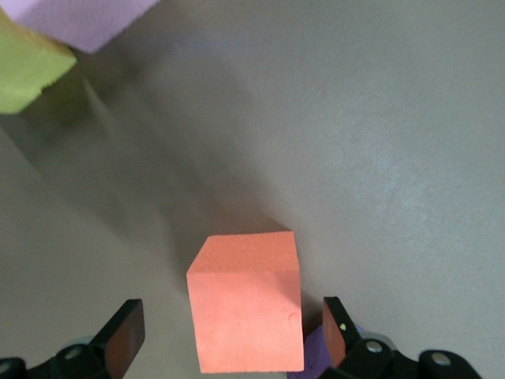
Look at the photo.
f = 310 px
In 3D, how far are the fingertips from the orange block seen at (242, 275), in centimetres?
The orange block seen at (242, 275) sits 2.0 cm from the gripper's fingertips.
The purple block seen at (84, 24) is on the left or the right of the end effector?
Aligning the TCP with the purple block seen at (84, 24) requires a shift to the left.
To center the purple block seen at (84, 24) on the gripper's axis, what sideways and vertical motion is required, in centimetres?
In the gripper's own frame, pointing the fingers straight at the purple block seen at (84, 24) calls for a shift of 8.3 cm left and 15.1 cm up.
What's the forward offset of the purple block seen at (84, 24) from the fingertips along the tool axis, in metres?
Moving straight along its axis, the tool tip reaches the level of the purple block seen at (84, 24) after 0.022 m.
